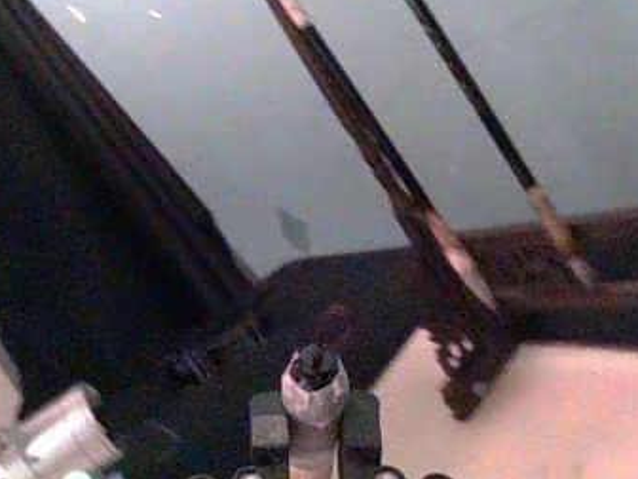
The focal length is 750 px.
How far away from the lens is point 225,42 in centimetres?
81.3

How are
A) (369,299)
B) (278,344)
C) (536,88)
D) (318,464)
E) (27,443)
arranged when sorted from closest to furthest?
1. (318,464)
2. (27,443)
3. (536,88)
4. (369,299)
5. (278,344)

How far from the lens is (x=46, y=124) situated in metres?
1.067

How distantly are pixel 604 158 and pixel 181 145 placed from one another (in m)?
0.639

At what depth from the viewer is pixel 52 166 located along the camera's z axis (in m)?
1.063

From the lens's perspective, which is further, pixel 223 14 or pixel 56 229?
pixel 56 229

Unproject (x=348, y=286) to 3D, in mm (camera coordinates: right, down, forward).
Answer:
(31, 50, 829)

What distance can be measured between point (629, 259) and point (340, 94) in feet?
0.602

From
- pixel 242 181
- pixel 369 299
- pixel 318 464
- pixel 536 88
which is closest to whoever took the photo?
pixel 318 464

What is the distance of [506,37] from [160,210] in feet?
2.259

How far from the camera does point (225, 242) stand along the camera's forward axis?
1171 mm

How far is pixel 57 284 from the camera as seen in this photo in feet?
3.416

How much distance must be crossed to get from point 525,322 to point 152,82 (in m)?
0.636

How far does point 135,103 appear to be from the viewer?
41.96 inches

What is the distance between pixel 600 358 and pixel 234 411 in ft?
1.246

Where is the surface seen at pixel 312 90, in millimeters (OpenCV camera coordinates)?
(-7, -155, 766)

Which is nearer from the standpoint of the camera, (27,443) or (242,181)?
(27,443)

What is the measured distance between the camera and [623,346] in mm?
468

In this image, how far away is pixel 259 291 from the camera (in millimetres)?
1016

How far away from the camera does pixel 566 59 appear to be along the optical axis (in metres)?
0.541

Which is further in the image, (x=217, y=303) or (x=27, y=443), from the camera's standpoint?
(x=217, y=303)

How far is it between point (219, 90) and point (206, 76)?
0.076 feet

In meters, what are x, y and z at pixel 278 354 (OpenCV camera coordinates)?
(-0.043, 0.118, 0.790)
